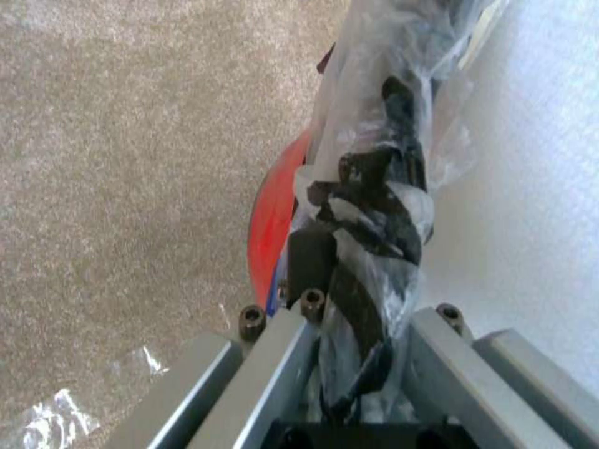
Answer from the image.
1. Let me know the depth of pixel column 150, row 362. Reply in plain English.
It's roughly 34.8 cm from the lens.
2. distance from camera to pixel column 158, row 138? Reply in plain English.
39.8 cm.
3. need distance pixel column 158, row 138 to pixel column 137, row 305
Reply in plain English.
About 16.3 cm, straight-line.
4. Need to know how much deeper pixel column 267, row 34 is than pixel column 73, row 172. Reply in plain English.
14.1 cm more distance.
